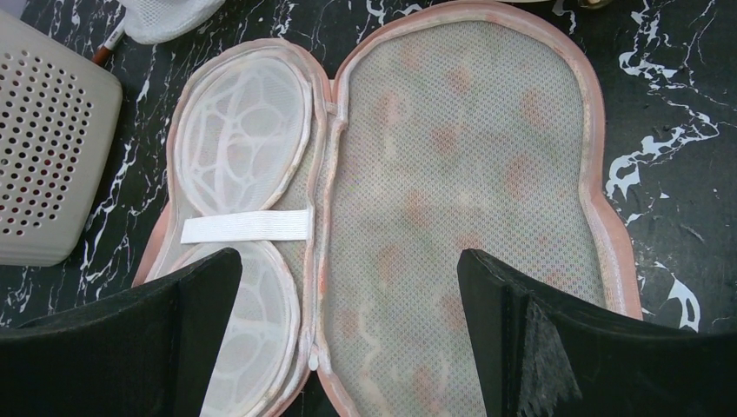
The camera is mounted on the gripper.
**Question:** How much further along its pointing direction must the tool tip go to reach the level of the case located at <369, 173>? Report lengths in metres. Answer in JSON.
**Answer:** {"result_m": 0.121}

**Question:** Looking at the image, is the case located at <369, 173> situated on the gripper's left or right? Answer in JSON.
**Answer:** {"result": "right"}

